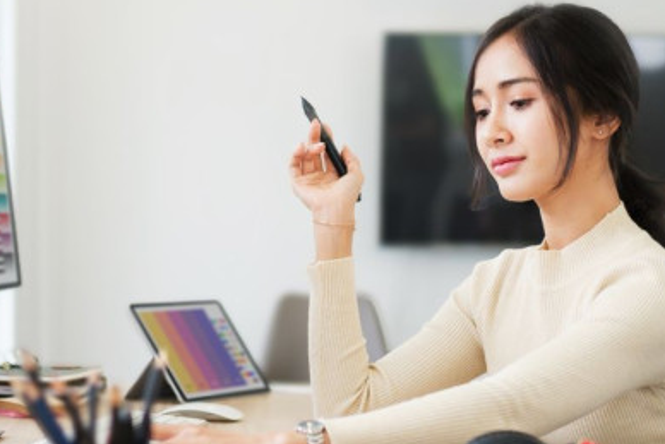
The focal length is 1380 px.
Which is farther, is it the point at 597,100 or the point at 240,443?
the point at 597,100

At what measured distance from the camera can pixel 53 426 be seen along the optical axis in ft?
2.73

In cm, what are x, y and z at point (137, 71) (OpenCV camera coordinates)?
(-64, -50, 453)

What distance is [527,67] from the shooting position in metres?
1.85

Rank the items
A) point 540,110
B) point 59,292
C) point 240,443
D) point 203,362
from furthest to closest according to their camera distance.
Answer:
1. point 59,292
2. point 203,362
3. point 540,110
4. point 240,443

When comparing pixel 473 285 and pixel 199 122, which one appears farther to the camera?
pixel 199 122

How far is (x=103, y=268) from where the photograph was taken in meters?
4.52

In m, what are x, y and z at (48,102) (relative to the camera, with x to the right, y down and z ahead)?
(-0.93, -0.39, 4.49)

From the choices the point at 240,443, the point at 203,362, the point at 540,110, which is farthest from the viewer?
the point at 203,362

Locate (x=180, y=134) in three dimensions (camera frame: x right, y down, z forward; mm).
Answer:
(-497, -287, 4524)

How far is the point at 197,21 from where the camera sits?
14.9ft

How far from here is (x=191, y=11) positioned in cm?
453

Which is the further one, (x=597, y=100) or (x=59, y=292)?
(x=59, y=292)

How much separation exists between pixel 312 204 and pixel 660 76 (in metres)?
2.83

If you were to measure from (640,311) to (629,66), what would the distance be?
452 mm

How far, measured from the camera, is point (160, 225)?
178 inches

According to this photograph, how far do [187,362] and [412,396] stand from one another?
17.9 inches

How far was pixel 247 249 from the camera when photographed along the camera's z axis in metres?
4.51

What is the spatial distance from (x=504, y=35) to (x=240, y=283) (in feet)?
8.91

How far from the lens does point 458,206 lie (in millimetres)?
4515

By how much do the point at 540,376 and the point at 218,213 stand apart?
123 inches

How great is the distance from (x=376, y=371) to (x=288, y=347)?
2.25m

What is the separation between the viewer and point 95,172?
4.51 meters
